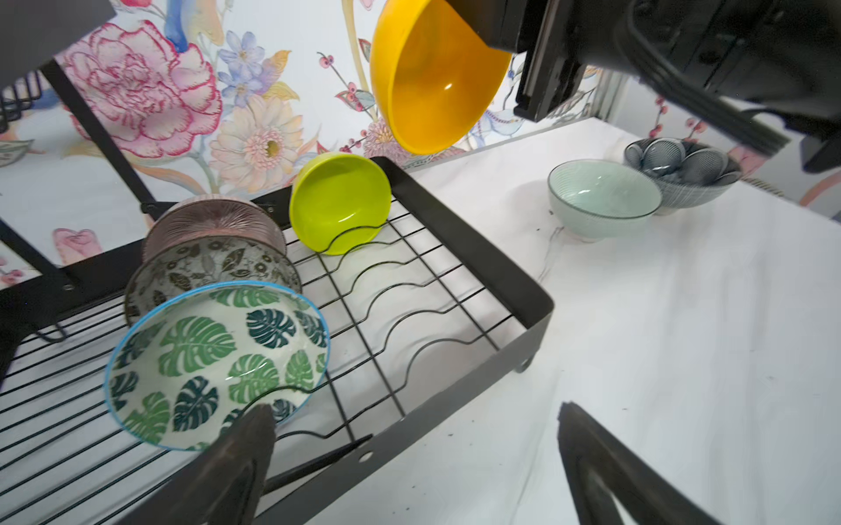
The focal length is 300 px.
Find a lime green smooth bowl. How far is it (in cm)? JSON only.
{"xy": [343, 188], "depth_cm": 34.7}
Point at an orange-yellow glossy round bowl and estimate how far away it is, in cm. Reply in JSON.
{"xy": [436, 71], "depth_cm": 22.3}
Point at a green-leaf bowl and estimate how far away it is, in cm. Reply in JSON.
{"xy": [234, 341], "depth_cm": 23.1}
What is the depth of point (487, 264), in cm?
26.9
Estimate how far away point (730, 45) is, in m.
0.10
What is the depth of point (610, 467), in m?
0.07
